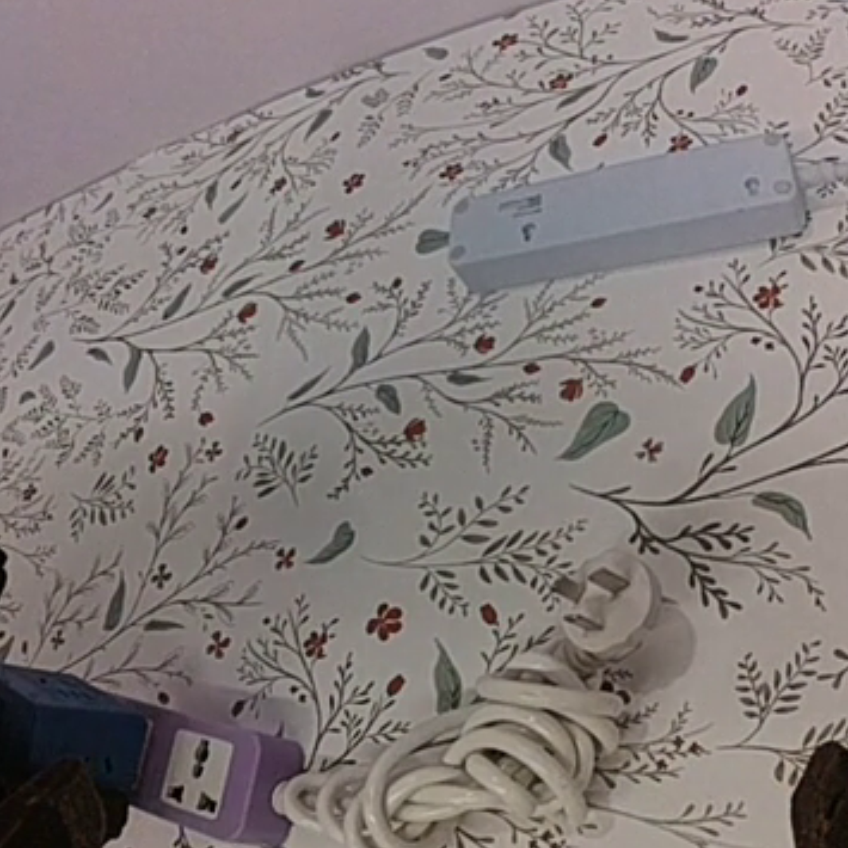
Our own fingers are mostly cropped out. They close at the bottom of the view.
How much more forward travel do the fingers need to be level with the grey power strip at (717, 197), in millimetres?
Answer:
Roughly 280 mm.
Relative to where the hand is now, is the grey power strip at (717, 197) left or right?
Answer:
For the grey power strip at (717, 197), it's right.
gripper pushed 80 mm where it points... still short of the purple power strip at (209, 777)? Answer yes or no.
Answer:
Yes
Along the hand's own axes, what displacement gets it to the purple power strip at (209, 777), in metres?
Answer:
In the gripper's own frame, the offset from the fingertips to the purple power strip at (209, 777) is 0.093 m to the left, 0.179 m down and 0.141 m forward.
